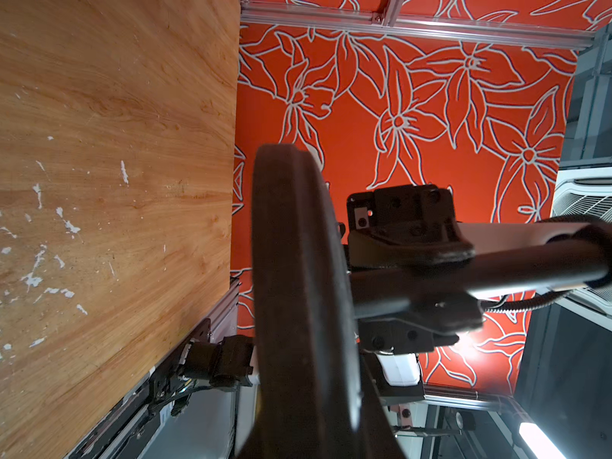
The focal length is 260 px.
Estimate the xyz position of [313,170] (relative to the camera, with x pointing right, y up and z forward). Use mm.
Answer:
(2, 16, 74)

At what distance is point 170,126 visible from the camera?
1.399 ft

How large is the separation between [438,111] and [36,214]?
33.04 inches

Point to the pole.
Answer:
(525, 266)

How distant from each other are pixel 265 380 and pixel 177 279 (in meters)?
0.495

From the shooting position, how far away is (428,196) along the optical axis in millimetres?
164

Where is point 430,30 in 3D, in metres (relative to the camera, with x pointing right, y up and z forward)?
(0.343, 0.513, 0.674)

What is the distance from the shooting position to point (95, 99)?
0.294m

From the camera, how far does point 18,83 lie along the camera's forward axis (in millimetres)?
226

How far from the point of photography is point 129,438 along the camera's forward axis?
0.403 meters

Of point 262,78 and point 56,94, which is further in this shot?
point 262,78

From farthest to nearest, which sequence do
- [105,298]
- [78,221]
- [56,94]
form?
[105,298] > [78,221] > [56,94]

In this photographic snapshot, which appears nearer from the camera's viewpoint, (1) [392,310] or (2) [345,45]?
(1) [392,310]

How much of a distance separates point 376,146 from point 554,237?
650 millimetres

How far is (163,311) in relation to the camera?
1.511ft

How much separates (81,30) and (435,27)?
776 mm

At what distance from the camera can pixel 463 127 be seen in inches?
28.04

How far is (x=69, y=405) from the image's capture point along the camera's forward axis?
30.4 centimetres
